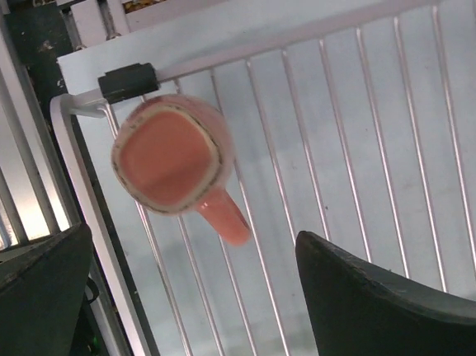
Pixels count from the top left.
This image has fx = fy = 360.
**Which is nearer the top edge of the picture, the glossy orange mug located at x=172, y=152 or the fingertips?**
The glossy orange mug located at x=172, y=152.

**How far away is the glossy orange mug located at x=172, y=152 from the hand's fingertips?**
38 mm.

